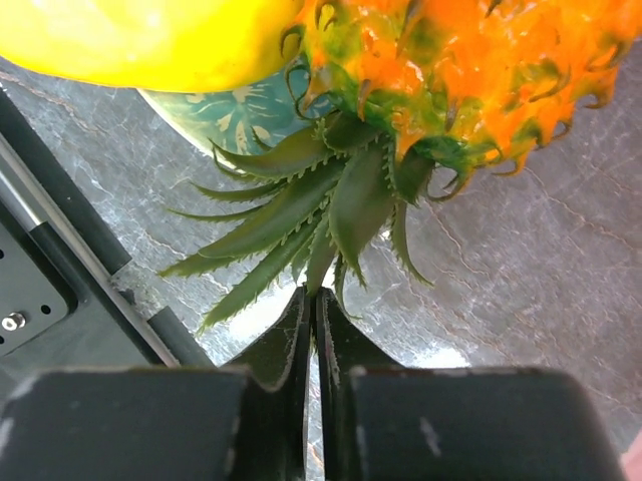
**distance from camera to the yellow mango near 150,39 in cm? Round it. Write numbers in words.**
thirteen centimetres

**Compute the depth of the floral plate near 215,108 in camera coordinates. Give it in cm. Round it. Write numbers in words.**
eighteen centimetres

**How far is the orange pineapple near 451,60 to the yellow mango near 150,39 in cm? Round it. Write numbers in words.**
ten centimetres

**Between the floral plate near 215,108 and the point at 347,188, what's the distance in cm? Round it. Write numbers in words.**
nine centimetres

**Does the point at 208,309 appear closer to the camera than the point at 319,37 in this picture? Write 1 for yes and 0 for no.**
0

